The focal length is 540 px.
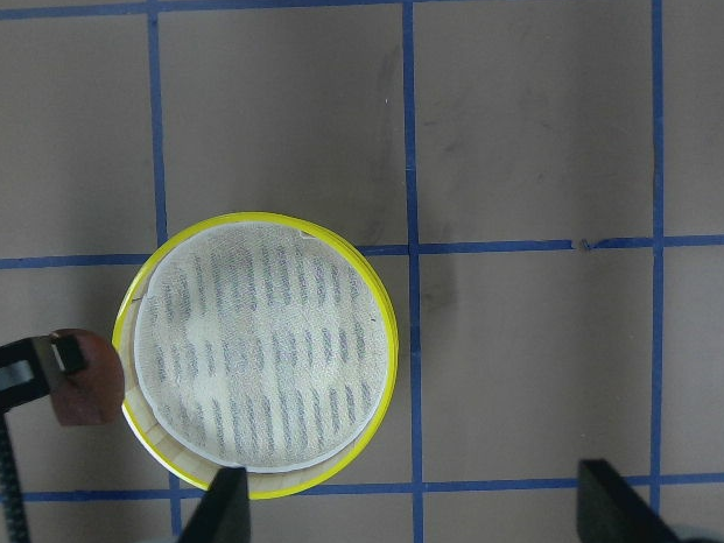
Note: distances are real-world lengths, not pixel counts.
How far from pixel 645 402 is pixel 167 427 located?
1.474 feet

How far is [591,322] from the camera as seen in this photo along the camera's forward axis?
1.718 ft

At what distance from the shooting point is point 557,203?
0.517 meters

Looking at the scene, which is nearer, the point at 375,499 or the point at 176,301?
the point at 176,301

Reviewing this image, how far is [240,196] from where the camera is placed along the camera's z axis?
0.525 meters

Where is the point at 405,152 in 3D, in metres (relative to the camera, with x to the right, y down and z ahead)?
(0.042, -0.115, 0.518)

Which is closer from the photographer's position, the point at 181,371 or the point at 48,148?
the point at 181,371

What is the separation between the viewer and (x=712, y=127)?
0.508 meters

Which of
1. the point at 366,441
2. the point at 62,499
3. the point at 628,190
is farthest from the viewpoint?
the point at 62,499

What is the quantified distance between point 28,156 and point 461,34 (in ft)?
1.421

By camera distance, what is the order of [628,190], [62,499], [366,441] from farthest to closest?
[62,499], [628,190], [366,441]

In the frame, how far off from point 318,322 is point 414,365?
13.4cm

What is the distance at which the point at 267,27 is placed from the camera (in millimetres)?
513

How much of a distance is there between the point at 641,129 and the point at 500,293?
20.6 centimetres

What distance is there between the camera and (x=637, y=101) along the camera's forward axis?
50.8cm

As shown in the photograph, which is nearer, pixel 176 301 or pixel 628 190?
pixel 176 301

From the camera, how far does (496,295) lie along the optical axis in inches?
20.65

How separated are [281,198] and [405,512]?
0.336 metres

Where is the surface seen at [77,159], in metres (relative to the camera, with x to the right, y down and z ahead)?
(-0.276, -0.109, 0.527)

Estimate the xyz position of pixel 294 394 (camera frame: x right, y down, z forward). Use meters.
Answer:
(-0.056, 0.103, 0.451)

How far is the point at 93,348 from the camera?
0.343 meters

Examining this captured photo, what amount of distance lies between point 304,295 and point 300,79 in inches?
8.52

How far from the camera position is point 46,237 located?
0.532 meters
